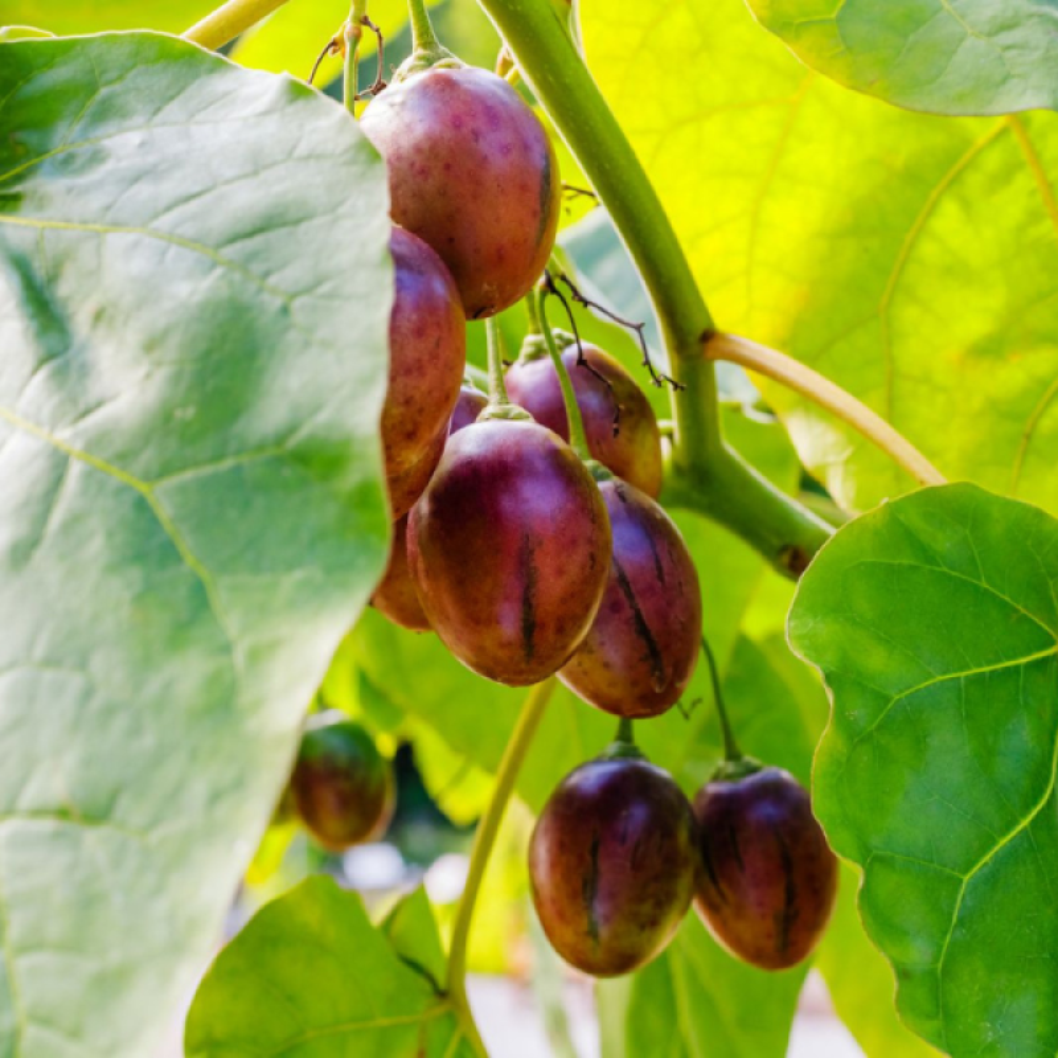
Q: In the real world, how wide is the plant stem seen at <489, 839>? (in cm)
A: The span of the plant stem seen at <489, 839> from edge to edge is 0.5 centimetres.
